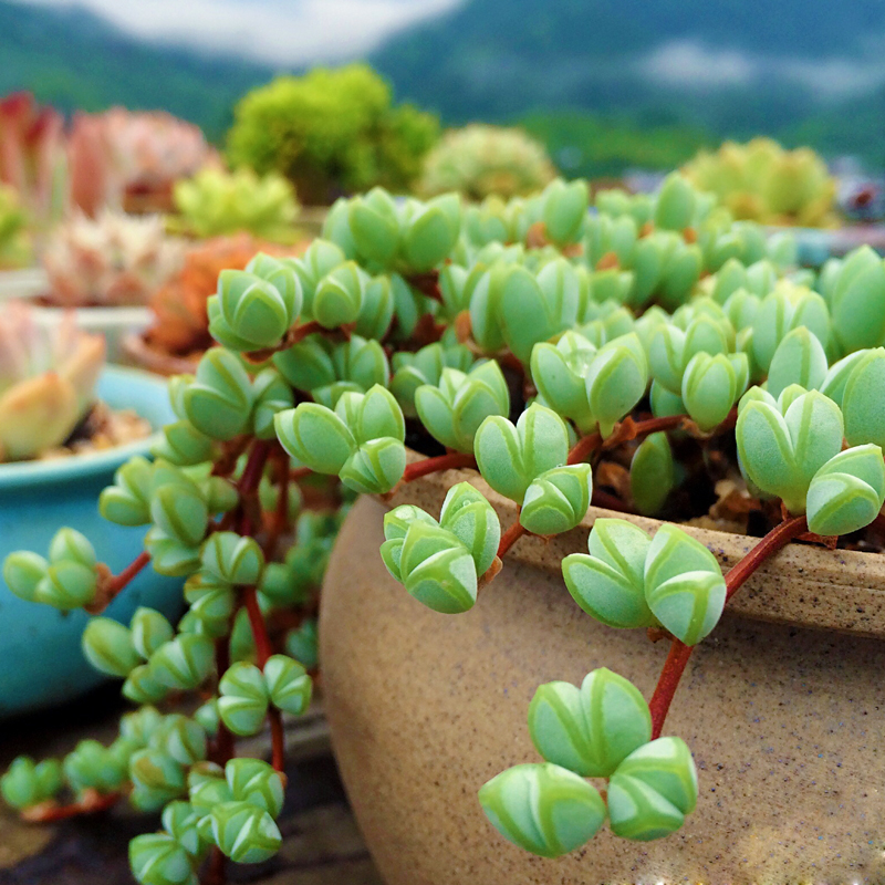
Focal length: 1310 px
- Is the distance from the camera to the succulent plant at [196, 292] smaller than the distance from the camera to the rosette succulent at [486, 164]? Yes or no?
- Yes.
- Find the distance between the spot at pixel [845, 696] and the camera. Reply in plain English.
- The spot at pixel [845, 696] appears at a camera distance of 8.9 in.
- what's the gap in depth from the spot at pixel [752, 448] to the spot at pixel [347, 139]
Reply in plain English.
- The spot at pixel [347, 139] sits deeper in the scene than the spot at pixel [752, 448], by 33.4 in.
